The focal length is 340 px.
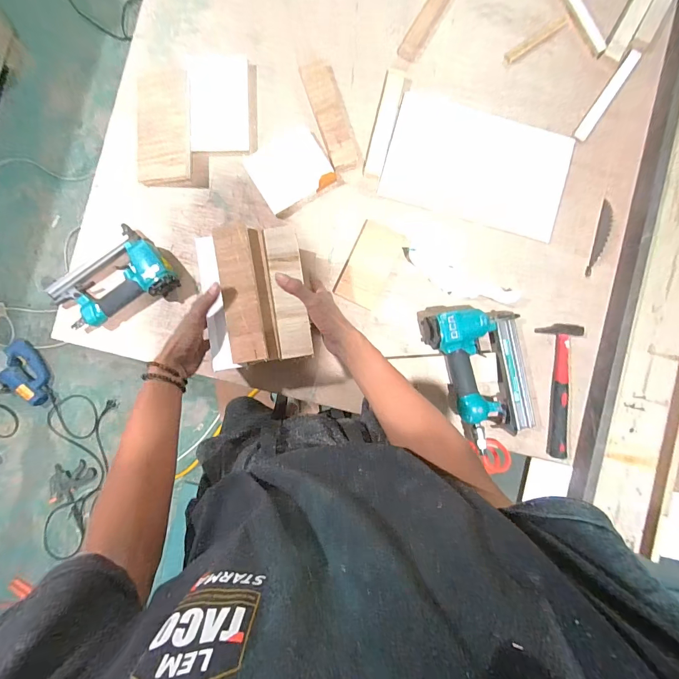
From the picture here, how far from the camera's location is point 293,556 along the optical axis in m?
0.262

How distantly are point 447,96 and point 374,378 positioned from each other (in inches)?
23.32

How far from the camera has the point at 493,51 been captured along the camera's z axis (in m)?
0.679

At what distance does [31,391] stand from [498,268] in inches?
76.82

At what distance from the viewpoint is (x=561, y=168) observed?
668 millimetres

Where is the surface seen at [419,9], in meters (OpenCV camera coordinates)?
(0.156, -0.646, 0.673)

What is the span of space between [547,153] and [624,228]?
8.24 inches

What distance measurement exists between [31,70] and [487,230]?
2195 mm

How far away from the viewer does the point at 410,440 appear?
0.415m

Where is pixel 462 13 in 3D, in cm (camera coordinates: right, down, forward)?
(24.3, -64.4, 68.0)

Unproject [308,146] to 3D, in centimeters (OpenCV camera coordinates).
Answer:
(-5.8, -36.3, 64.9)

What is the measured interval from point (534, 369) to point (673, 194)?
46.0 cm

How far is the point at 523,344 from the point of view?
652 millimetres

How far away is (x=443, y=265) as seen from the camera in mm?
648

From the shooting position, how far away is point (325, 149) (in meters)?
0.646

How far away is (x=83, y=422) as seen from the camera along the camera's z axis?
1.637 meters

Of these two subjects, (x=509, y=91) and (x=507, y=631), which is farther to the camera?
(x=509, y=91)

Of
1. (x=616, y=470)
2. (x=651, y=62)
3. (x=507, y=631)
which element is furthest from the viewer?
(x=651, y=62)

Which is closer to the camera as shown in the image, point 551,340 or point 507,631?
point 507,631

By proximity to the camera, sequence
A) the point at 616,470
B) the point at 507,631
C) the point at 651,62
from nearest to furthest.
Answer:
the point at 507,631, the point at 616,470, the point at 651,62

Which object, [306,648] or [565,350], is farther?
[565,350]

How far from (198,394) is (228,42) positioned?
1.276m

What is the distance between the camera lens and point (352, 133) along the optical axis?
652 mm
